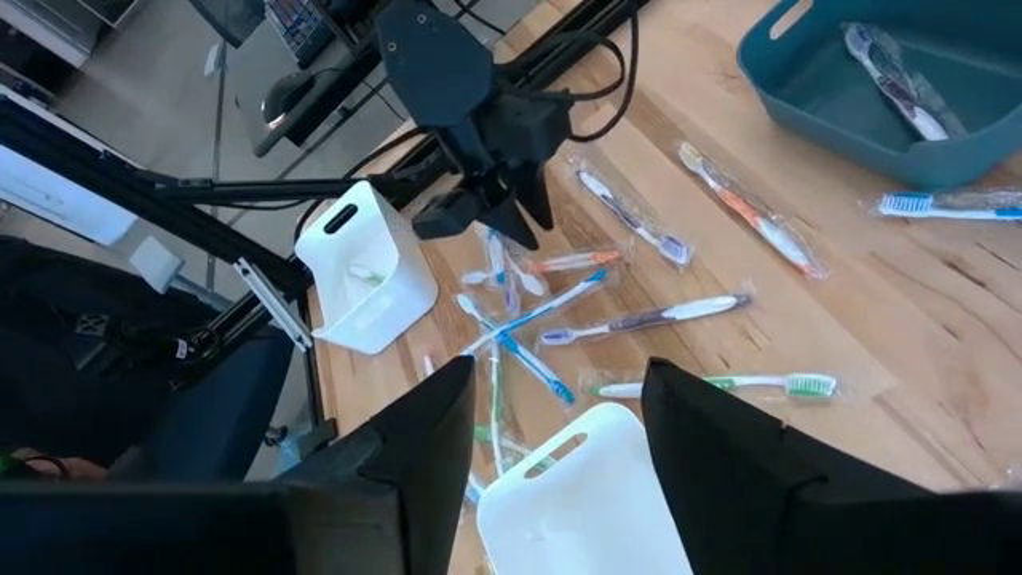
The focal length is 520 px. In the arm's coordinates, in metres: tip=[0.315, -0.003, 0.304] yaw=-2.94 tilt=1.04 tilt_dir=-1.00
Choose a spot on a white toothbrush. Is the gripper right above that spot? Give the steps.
White toothbrush: at (920, 118)
Spot straight below the gripper: (779, 544)
Error right in the image ≈ 0.177 m
Error up in the image ≈ 0.282 m
Image right, in the arm's axes = (cos(yaw), sin(yaw)) = (cos(-2.94), sin(-2.94)) = (-0.980, -0.200)
Image up, in the arm's axes = (-sin(yaw), cos(yaw)) = (0.200, -0.980)
Move = error right × image right + error up × image up = 0.177 × (-0.980, -0.200) + 0.282 × (0.200, -0.980) = (-0.117, -0.312) m
New position = tip + move = (0.315, -0.003) + (-0.117, -0.312) = (0.198, -0.315) m
Distance to move = √((-0.117)² + (-0.312)²) = 0.333 m
Lined up (within 0.02 m)? 0.333 ≥ 0.02, so no
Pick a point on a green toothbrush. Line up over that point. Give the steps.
Green toothbrush: at (810, 385)
Spot straight below the gripper: (779, 544)
Error right in the image ≈ 0.046 m
Error up in the image ≈ 0.098 m
Image right, in the arm's axes = (cos(yaw), sin(yaw)) = (cos(-2.94), sin(-2.94)) = (-0.980, -0.200)
Image up, in the arm's axes = (-sin(yaw), cos(yaw)) = (0.200, -0.980)
Move = error right × image right + error up × image up = 0.046 × (-0.980, -0.200) + 0.098 × (0.200, -0.980) = (-0.025, -0.105) m
New position = tip + move = (0.315, -0.003) + (-0.025, -0.105) = (0.290, -0.108) m
Distance to move = √((-0.025)² + (-0.105)²) = 0.108 m
Lined up before the move (within 0.02 m)? 0.108 ≥ 0.02, so no
